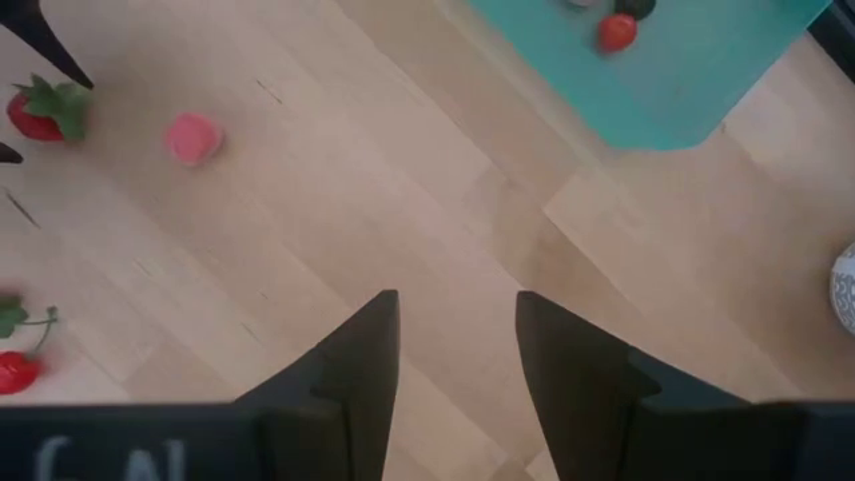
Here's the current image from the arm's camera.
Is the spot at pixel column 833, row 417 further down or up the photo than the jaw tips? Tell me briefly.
In the photo, the spot at pixel column 833, row 417 appears further down.
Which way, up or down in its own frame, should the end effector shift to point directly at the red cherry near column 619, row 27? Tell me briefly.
It's up.
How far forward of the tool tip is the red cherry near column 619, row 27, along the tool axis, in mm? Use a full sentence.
In the pointing direction, the distance still to close between the jaws and the red cherry near column 619, row 27 is 228 millimeters.
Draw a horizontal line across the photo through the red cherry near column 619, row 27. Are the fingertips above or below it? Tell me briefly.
The fingertips appear below the red cherry near column 619, row 27 in the photo.
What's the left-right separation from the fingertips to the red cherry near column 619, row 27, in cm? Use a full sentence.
The side offset from the fingertips to the red cherry near column 619, row 27 works out to 11.8 centimeters to the right.
